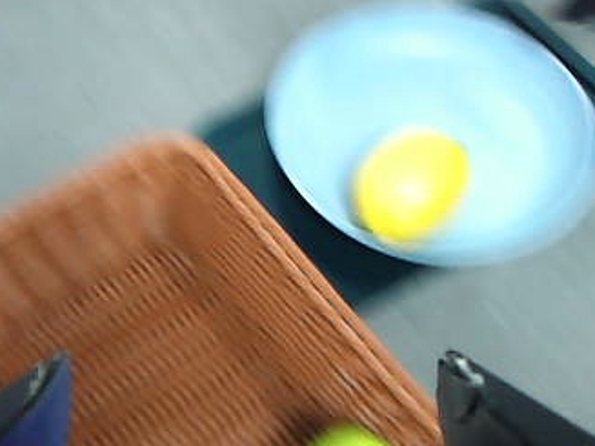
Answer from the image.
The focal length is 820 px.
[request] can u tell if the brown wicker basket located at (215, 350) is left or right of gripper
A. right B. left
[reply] B.
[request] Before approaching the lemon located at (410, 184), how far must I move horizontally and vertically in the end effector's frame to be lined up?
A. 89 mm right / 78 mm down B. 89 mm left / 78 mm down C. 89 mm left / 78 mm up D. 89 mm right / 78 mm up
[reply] A.
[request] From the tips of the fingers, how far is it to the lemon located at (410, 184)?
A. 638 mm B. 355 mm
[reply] B.
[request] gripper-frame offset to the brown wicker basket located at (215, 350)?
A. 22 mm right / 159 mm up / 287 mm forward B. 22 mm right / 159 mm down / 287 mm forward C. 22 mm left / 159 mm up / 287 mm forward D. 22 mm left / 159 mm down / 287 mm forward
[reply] D.
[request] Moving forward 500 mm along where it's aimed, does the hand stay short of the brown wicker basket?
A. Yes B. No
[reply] B.
